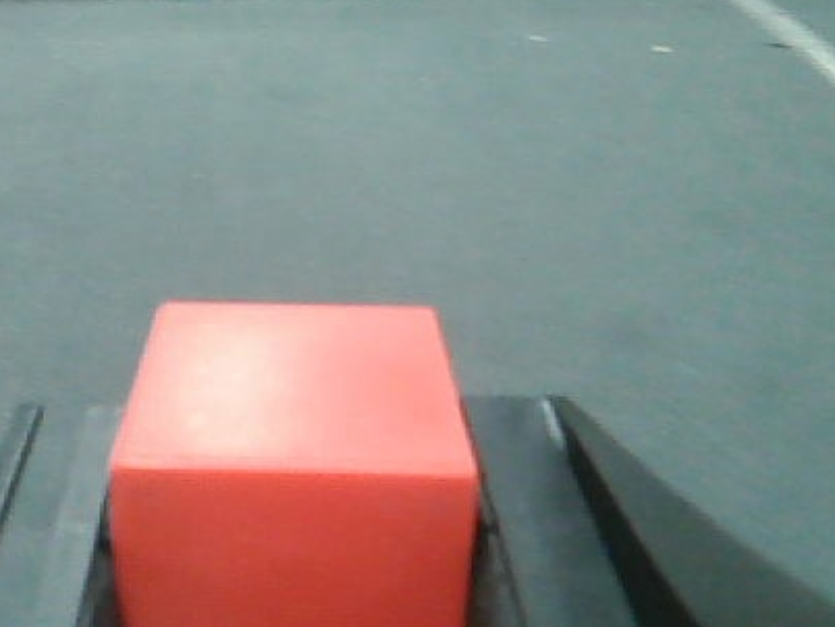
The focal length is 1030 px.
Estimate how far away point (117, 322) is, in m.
0.496
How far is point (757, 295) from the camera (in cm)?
49.8
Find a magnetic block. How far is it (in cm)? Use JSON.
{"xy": [293, 557], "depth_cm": 9.5}
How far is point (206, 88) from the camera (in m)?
0.762
